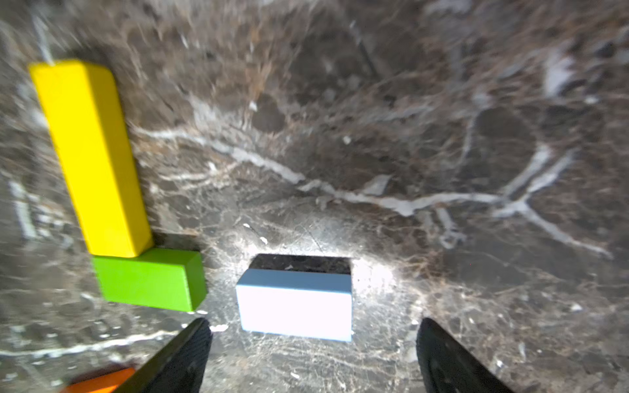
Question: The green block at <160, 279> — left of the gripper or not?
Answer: yes

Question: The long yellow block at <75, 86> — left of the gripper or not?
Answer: yes

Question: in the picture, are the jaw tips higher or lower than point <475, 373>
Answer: In the picture, the jaw tips appear higher than point <475, 373>.

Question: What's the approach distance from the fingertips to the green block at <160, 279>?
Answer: That'd be 2.6 cm.

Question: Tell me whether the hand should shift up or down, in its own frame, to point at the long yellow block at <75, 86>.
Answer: It's up.

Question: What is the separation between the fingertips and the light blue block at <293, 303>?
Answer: Roughly 1.8 cm.

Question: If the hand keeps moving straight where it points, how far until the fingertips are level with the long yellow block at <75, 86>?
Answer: That'd be 4.6 cm.

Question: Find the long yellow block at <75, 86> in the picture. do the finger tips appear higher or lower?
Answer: The finger tips are lower in the picture.

